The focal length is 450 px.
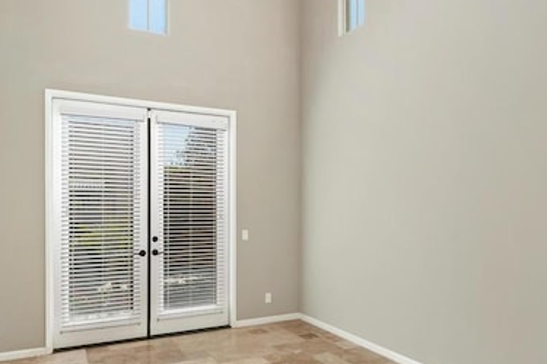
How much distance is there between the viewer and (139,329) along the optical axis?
4878 mm

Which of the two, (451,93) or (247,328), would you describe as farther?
(247,328)

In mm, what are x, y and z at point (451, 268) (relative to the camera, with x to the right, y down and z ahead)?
(1486, 729, 3716)

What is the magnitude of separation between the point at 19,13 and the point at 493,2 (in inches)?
167

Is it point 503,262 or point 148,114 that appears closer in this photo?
point 503,262

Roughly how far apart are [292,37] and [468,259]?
12.1 feet

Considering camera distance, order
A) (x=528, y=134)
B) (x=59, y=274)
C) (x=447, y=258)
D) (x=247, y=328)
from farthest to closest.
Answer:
1. (x=247, y=328)
2. (x=59, y=274)
3. (x=447, y=258)
4. (x=528, y=134)

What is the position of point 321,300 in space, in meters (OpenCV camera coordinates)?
(0.59, 1.45, 5.40)

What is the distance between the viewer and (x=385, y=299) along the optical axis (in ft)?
14.5

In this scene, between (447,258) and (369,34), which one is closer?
(447,258)

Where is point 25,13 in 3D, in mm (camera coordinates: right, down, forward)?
(-2409, -1631, 4410)

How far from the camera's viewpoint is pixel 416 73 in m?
4.14

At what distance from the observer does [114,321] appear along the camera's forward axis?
4762 mm

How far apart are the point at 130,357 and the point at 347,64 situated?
3843mm

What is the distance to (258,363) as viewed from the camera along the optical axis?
13.7 feet

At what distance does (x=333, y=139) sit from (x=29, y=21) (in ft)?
11.1

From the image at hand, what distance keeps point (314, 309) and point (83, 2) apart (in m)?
4.32

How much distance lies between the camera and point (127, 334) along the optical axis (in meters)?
4.82

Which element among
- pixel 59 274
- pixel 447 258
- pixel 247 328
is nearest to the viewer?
pixel 447 258

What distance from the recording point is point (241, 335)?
5060 mm

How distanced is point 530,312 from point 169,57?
4.28 metres

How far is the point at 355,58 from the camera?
4958 millimetres

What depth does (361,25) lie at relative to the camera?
4919 millimetres
